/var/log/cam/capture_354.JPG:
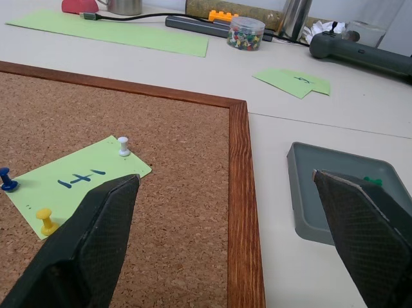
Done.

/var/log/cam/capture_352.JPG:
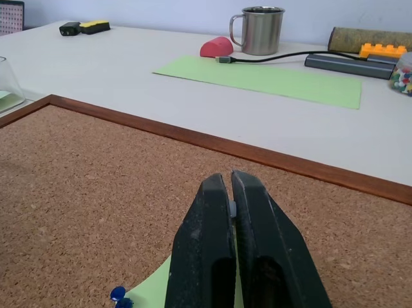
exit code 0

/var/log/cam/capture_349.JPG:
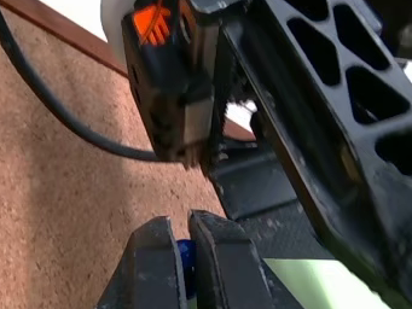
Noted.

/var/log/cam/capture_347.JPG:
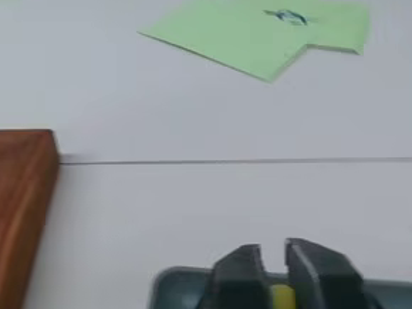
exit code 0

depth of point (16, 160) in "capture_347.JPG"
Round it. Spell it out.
eighteen centimetres
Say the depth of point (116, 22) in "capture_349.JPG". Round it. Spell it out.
fourteen centimetres
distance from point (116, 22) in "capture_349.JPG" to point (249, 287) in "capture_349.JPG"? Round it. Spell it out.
ten centimetres
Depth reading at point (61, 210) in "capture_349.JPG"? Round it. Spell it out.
eighteen centimetres
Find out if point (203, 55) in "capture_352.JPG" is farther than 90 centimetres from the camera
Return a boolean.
false
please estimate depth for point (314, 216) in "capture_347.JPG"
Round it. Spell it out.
nineteen centimetres
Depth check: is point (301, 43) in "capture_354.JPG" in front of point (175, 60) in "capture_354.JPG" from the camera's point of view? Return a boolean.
false
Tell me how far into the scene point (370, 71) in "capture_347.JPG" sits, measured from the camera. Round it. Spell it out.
twenty-six centimetres
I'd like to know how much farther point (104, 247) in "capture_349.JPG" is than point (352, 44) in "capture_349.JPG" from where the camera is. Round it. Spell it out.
eight centimetres
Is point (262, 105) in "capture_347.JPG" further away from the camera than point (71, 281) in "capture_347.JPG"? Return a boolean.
true
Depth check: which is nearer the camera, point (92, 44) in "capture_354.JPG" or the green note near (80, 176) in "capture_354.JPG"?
the green note near (80, 176) in "capture_354.JPG"
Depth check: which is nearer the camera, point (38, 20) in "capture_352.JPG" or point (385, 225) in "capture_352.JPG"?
point (385, 225) in "capture_352.JPG"
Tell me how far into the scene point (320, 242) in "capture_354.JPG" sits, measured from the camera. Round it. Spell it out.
sixteen centimetres
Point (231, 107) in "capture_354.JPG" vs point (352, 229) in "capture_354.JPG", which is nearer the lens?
point (352, 229) in "capture_354.JPG"
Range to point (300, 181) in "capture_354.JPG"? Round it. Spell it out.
nineteen centimetres
